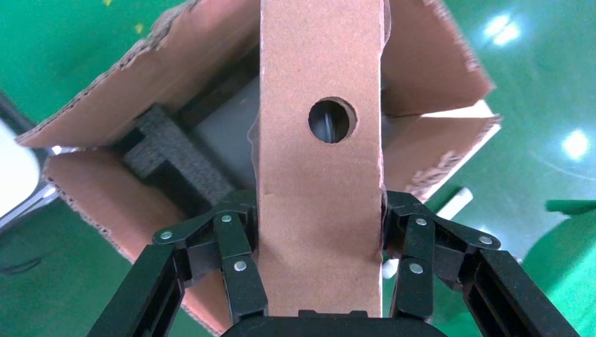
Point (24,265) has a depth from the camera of 17.9 inches.
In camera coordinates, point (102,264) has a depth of 18.6 inches.
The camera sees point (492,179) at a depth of 24.0 inches.
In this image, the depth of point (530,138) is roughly 24.2 inches.
